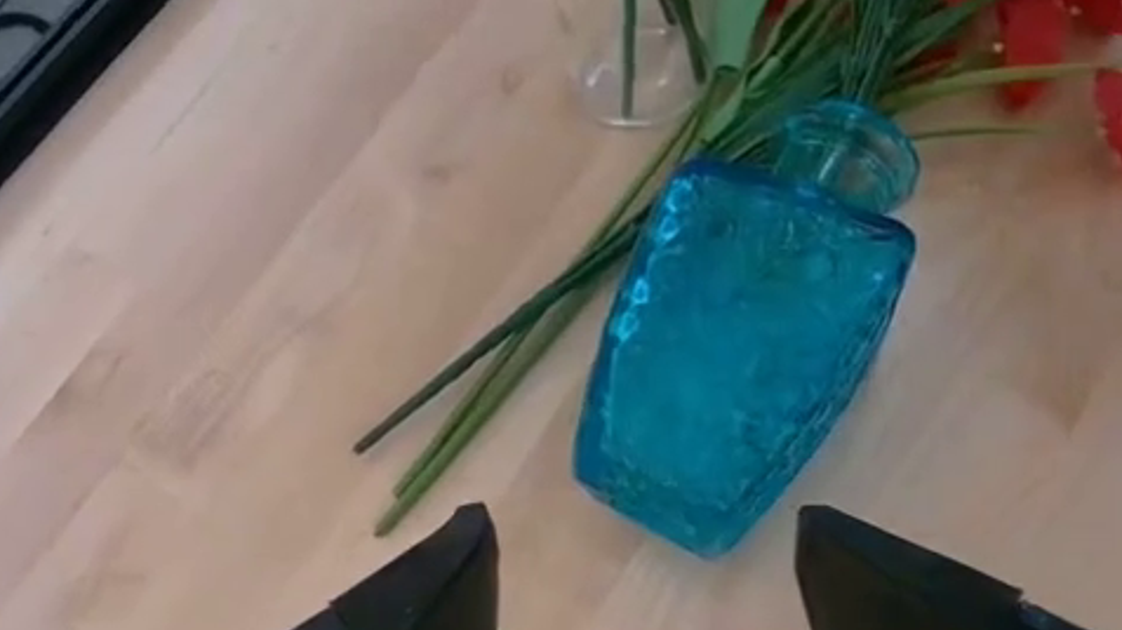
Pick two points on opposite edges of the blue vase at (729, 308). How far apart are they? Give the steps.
True size ≈ 6.3 cm
Opposite edges: (632, 267), (865, 367)
Size in the image = √((865 − 632)² + (367 − 267)²) = 254 px
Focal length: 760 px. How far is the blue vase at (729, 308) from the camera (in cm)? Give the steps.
Distance = focal length × true size ÷ size in the image = 760 × 6.3 ÷ 254 = 18.9 cm
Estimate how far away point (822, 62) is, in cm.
26.5
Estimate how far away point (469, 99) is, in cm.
32.0
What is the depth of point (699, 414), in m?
0.189
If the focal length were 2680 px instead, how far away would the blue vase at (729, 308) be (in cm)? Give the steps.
Distance = focal length × true size ÷ size in the image = 2680 × 6.3 ÷ 254 = 66.5 cm
